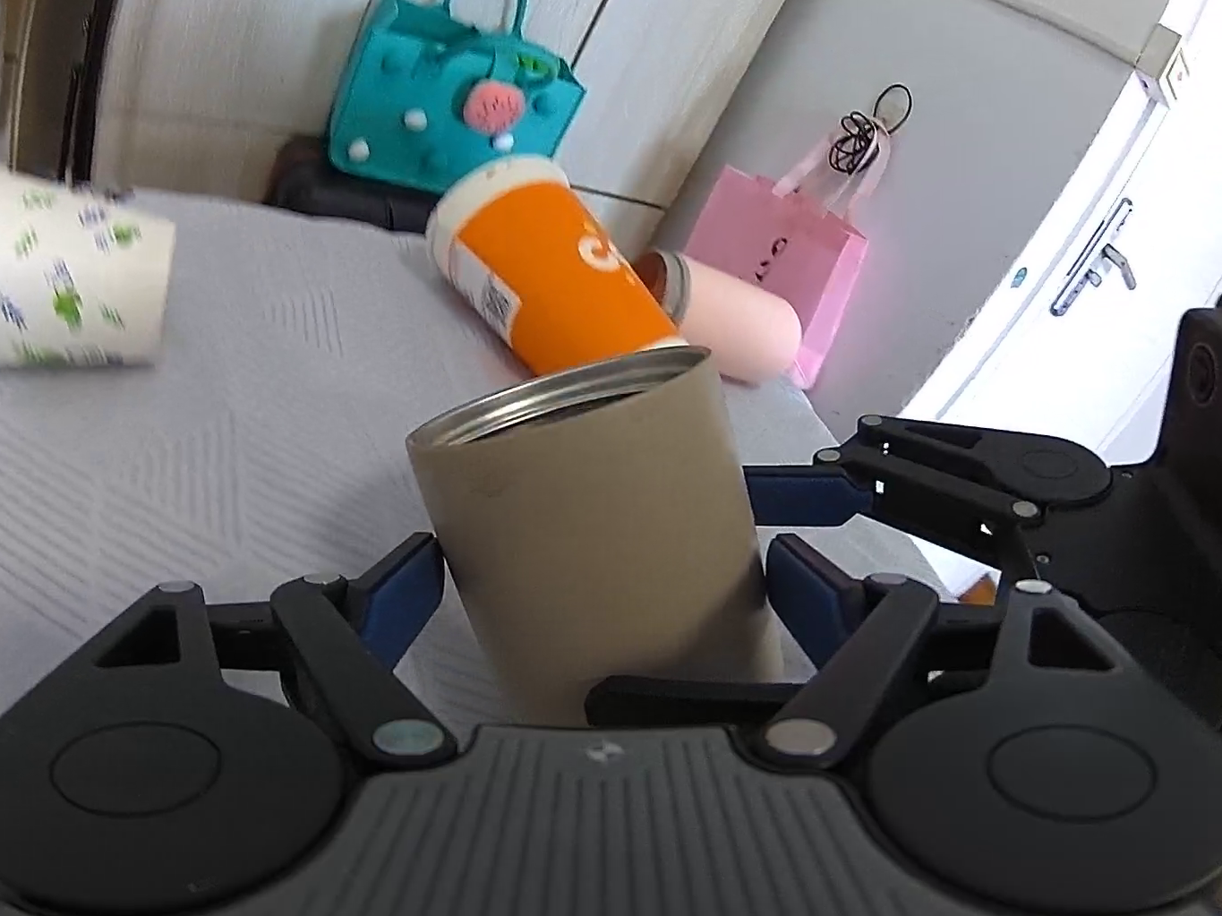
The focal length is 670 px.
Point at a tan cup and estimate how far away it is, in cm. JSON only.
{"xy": [593, 526], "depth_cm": 12.0}
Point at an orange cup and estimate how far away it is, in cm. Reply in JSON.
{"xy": [557, 275], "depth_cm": 29.3}
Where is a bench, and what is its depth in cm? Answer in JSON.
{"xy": [100, 499], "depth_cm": 16.2}
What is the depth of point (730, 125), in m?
1.209
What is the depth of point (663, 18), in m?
0.989
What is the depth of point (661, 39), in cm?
101.7
